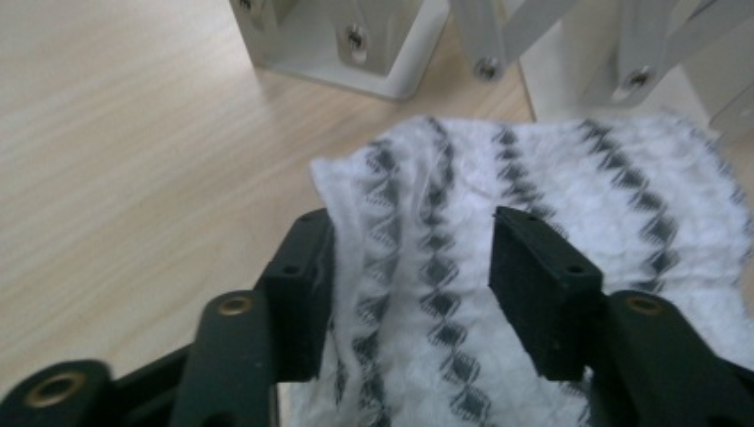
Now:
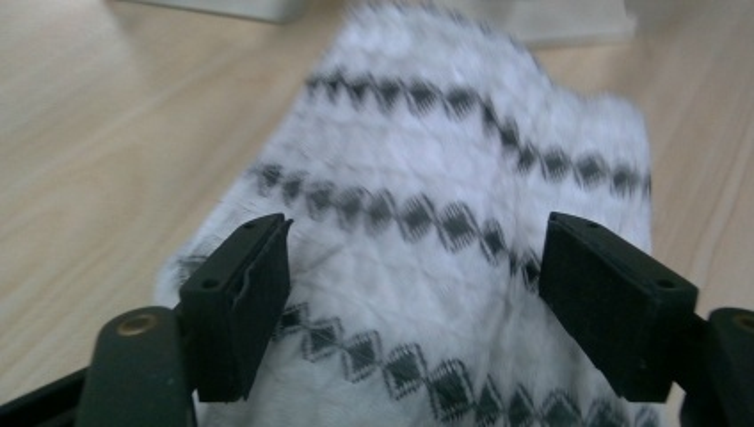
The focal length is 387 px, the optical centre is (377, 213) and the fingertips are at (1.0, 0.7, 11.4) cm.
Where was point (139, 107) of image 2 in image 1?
[275, 165]
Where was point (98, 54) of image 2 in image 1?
[249, 113]
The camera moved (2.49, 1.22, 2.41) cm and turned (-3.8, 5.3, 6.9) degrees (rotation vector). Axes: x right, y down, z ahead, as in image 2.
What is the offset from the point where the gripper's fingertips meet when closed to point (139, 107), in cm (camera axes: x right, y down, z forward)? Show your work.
Match in image 1: (275, 165)
Lens distortion: small
With the camera's turn undone = (275, 165) rotated by (3.8, -5.3, -6.9) degrees = (228, 152)
Parallax in x = 228 − 139 = 89 px
Pixels from centre = 228 − 377 = -149 px
Depth = (focal length × move right − pixels from centre × move ahead) / parallax = (387 × 2.49 − (-149) × 2.41) / 89 = (963.63 − (-359.09)) / 89 = 1322.72 / 89 = 14.9 cm
Right of the camera = (x − centre x) × depth / focal length = (139 − 377) × 14.9 / 387 = -9.2 cm
Down from the camera = (y − centre y) × depth / focal length = (107 − 213) × 14.9 / 387 = -4.1 cm
From the fingertips = (right, down, depth) − fingertips = (-9.2, -4.1, 14.9) − (1.0, 0.7, 11.4) = (-10.2, -4.8, 3.5) cm
Would the fingertips close on that exact spot? no
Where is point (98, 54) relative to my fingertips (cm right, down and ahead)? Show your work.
Match in image 1: (249, 113)
Lens distortion: small
With the camera's turn undone = (249, 113) rotated by (3.8, -5.3, -6.9) degrees = (192, 100)
Parallax in x = 192 − 98 = 94 px
Pixels from centre = 192 − 377 = -185 px
Depth = (focal length × move right − pixels from centre × move ahead) / parallax = (387 × 2.49 − (-185) × 2.41) / 94 = (963.63 − (-445.85)) / 94 = 1409.48 / 94 = 15.0 cm
Right of the camera ≈ -10.9 cm
Down from the camera ≈ -6.3 cm
From the fingertips = (right, down, depth) − fingertips = (-10.9, -6.3, 15.0) − (1.0, 0.7, 11.4) = (-11.9, -7.0, 3.6) cm
Would the fingertips close on that exact spot? no
